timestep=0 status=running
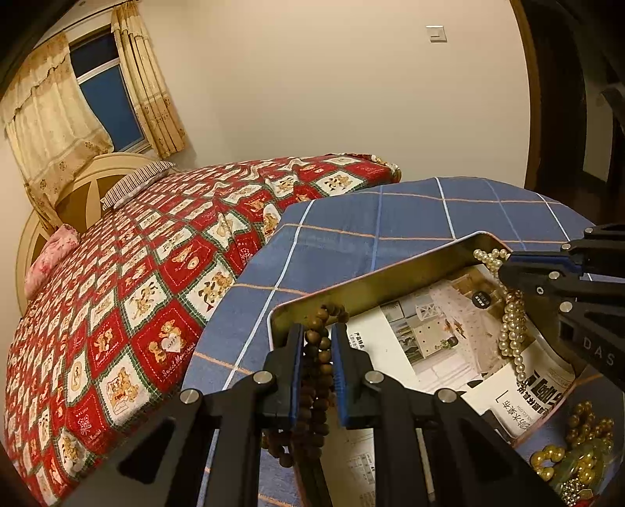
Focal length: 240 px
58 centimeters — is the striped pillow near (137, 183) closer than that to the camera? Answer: Nope
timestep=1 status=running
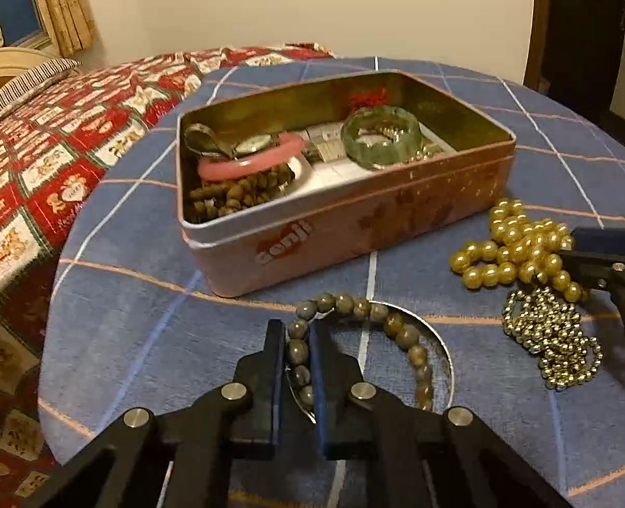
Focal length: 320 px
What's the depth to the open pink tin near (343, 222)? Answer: Approx. 14.7 centimeters
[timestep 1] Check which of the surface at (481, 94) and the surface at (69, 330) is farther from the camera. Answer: The surface at (481, 94)
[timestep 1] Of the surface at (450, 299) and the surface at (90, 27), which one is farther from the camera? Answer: The surface at (90, 27)
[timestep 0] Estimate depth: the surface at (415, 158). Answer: Approx. 121.5 centimeters
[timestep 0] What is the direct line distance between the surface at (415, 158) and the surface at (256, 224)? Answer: Approx. 123.3 centimeters
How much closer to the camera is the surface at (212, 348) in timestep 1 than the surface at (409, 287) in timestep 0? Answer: 6.6 centimeters
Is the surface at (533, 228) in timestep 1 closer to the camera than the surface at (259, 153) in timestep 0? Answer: Yep
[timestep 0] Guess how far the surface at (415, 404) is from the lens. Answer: Approx. 6.4 centimeters
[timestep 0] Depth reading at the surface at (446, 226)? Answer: Approx. 26.0 centimeters
